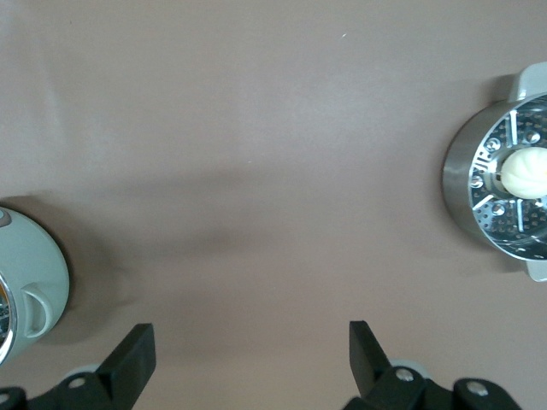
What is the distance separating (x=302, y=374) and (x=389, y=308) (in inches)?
7.74

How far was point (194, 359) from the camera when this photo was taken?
1.948 feet

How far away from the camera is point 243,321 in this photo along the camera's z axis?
22.76 inches

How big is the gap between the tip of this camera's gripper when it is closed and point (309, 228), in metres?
0.386

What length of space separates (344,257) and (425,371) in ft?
0.868

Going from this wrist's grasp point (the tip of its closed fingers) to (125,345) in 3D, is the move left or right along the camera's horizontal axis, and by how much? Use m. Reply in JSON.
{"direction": "left", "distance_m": 0.047}

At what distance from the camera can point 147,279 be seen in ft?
1.859

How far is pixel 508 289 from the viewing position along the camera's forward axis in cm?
55.8

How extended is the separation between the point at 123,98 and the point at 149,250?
0.813 ft

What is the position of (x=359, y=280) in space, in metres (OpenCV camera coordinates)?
(0.142, 0.126, 0.559)

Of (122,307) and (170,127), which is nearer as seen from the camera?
(170,127)

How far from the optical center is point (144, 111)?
51.3cm

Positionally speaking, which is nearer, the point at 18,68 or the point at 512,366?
the point at 18,68

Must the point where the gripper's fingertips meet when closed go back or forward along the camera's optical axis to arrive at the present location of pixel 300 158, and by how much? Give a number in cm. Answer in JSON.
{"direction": "forward", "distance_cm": 35.8}

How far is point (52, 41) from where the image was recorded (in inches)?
19.54

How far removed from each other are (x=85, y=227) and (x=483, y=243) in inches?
26.08

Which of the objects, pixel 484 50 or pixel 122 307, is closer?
pixel 484 50

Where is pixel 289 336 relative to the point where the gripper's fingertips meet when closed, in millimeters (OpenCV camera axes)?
(35, 169, 418)

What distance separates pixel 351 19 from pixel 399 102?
14.2cm

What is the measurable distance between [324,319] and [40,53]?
0.623 metres

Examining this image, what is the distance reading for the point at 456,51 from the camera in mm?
488

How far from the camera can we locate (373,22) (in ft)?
1.584

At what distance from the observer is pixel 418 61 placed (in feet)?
1.613

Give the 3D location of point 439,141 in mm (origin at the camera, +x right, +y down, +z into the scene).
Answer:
(256, -102, 513)

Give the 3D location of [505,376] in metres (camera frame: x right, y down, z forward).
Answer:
(0.413, 0.306, 0.589)
